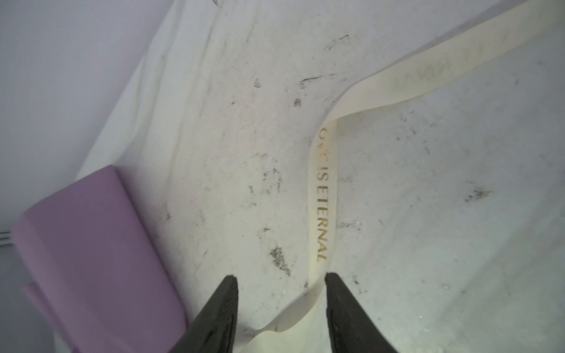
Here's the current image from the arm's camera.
Q1. Is distance camera to the cream lettered ribbon at (x=324, y=196) smaller than 7 cm? (yes/no)
A1. no

Q2. Is distance camera to point (x=134, y=54) smaller than 20 cm? (yes/no)
A2. no

Q3. Is distance camera to point (x=367, y=40) smaller than 6.7 cm? (yes/no)
A3. no

